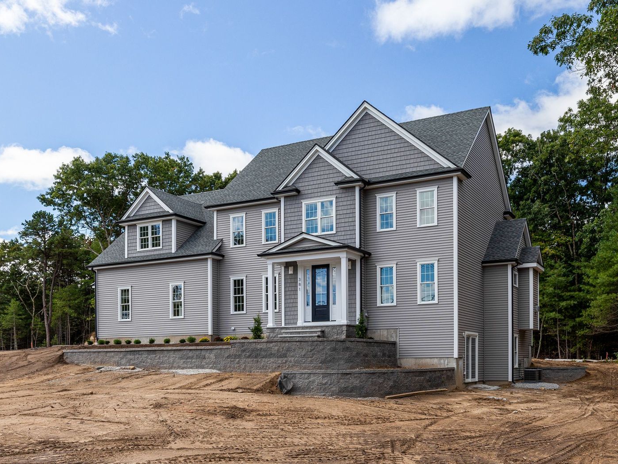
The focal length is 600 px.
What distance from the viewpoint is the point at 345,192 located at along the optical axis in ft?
79.2

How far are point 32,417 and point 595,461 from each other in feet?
38.6

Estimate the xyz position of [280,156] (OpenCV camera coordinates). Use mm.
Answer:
(-1523, -3985, 31522)

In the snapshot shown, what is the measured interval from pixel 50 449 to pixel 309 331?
1341 centimetres

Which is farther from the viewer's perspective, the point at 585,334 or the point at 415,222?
the point at 585,334

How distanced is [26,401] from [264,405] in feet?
22.8

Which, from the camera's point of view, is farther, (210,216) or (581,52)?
(210,216)

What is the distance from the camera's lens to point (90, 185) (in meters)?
46.9

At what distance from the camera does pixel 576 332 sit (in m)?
41.5

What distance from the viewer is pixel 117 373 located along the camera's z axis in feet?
72.7

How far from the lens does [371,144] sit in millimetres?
24661

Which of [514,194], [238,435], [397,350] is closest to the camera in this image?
[238,435]

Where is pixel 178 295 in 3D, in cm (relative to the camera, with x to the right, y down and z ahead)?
(-635, 311, 2907)

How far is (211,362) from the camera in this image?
2225 centimetres

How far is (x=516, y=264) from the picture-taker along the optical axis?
24.7 metres

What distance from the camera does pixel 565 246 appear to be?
155ft

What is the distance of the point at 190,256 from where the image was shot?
93.3 ft

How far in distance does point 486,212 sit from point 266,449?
18.8 metres

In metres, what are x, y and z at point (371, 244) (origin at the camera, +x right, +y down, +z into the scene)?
(2.51, 0.52, 23.90)

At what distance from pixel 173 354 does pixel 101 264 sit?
10257 millimetres

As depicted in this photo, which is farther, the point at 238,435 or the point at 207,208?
the point at 207,208

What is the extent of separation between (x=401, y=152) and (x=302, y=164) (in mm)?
4141

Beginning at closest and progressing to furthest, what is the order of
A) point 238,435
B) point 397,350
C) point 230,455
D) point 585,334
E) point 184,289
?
point 230,455 → point 238,435 → point 397,350 → point 184,289 → point 585,334
